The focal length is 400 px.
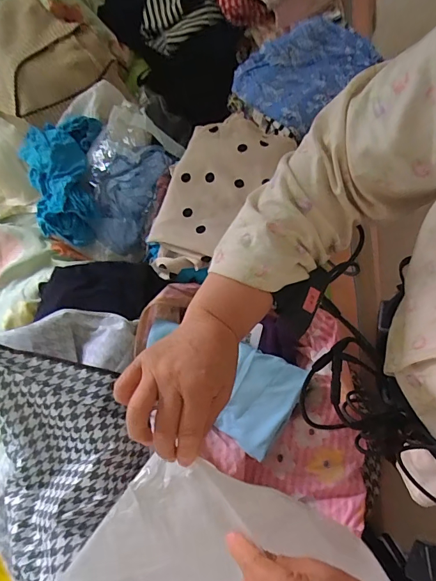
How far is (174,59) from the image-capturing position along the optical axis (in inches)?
41.34

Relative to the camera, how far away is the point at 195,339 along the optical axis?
1.096 ft

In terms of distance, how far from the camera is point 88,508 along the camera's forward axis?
55.6 cm

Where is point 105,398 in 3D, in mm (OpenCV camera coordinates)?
(-180, 180, 661)

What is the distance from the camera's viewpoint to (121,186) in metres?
0.859

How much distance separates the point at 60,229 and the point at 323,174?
61.7 cm

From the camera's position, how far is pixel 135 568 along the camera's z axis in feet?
1.135

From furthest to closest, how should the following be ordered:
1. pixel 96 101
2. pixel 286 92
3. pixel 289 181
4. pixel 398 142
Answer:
pixel 96 101
pixel 286 92
pixel 289 181
pixel 398 142

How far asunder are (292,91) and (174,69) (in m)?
0.427

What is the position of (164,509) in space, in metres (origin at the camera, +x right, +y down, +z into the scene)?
(-0.046, 0.193, 0.338)

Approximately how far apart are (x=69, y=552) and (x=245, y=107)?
83.0cm

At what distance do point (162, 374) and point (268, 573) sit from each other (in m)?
0.160

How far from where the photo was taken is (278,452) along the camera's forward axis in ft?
2.194

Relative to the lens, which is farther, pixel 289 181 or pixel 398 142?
pixel 289 181

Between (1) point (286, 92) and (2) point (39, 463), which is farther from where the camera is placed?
(1) point (286, 92)

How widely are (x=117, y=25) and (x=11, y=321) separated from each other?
29.85 inches

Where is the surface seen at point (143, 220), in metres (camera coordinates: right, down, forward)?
(-0.146, -0.137, 0.865)

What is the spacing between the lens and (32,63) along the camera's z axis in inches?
36.37

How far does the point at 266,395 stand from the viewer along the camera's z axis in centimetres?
63.7

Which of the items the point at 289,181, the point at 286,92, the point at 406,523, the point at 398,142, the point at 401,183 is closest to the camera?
the point at 398,142

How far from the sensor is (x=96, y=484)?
1.854 feet

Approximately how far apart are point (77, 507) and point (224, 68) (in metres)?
1.056

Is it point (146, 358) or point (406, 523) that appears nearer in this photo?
point (146, 358)
